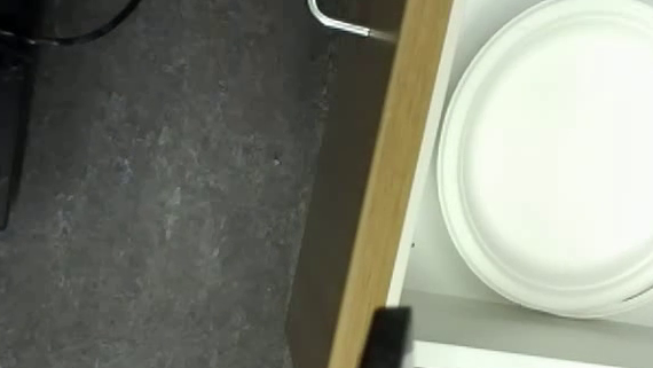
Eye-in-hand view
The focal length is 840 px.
Input: Estimate the extra distance from the camera to the spot at pixel x=240, y=362 compared with the spot at pixel x=376, y=358.
Output: About 43.7 inches
Input: What's the camera's distance to the spot at pixel x=322, y=37?
Output: About 46.4 inches
Input: How far does the spot at pixel x=103, y=367 lie from the point of view of this shot?
Output: About 48.2 inches
Input: Which one is closer up, the spot at pixel x=481, y=274 or the spot at pixel x=360, y=326?
Output: The spot at pixel x=360, y=326
Input: How far does the spot at pixel x=613, y=182 lie from the point of view of this shot?
Output: About 17.9 inches
Input: How far would I have to move to get from the spot at pixel x=322, y=37 to the spot at pixel x=481, y=274 in a straight line?
Output: About 30.2 inches
